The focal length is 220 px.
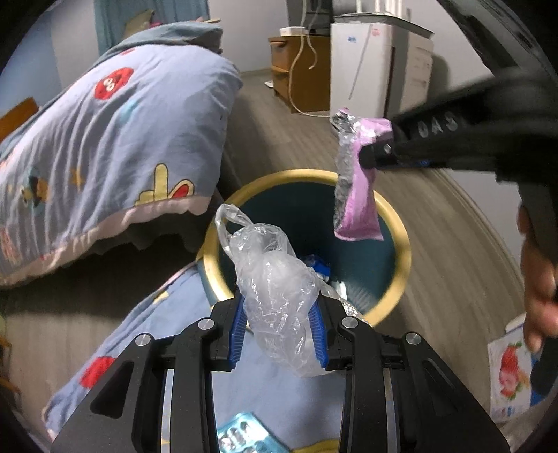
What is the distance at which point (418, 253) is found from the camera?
522mm

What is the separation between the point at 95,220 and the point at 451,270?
0.835 metres

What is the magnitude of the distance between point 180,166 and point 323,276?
31.7 cm

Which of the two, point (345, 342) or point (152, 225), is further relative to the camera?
point (152, 225)

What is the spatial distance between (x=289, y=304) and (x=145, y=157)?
208mm

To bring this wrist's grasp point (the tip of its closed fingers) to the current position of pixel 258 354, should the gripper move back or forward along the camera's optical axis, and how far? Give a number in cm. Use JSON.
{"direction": "forward", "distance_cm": 6.6}

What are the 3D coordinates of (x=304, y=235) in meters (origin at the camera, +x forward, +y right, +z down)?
(0.419, 0.050, 0.010)

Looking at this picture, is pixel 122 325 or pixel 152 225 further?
pixel 152 225

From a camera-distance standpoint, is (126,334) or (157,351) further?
(126,334)

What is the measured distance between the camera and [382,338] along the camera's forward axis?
0.071 meters

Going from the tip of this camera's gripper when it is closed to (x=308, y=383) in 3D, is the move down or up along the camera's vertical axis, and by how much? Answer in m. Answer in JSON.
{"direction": "down", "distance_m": 0.120}

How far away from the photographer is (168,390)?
0.168 meters

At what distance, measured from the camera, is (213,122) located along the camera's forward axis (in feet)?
0.691

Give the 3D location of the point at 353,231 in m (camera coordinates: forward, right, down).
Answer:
(0.173, 0.062, 0.001)

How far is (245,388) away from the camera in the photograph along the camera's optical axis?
0.175 m

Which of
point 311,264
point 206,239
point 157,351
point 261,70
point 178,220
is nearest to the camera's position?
point 157,351

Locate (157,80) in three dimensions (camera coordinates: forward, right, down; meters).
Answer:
(0.186, -0.151, -0.186)

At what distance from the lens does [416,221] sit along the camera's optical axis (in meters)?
0.594

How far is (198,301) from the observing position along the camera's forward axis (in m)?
0.233

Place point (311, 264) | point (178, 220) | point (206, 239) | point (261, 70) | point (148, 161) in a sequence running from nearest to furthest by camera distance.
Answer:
point (148, 161)
point (206, 239)
point (178, 220)
point (311, 264)
point (261, 70)

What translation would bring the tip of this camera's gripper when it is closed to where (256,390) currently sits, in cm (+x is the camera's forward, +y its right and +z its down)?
(4.2, -2.2, 12.8)

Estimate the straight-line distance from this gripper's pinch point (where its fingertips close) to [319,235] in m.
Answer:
0.299

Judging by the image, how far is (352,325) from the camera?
0.074m

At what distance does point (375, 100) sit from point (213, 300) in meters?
0.730

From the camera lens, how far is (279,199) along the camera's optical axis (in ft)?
1.150

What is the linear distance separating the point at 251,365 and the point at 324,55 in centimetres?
130.8

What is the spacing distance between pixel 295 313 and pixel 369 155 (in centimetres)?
11.6
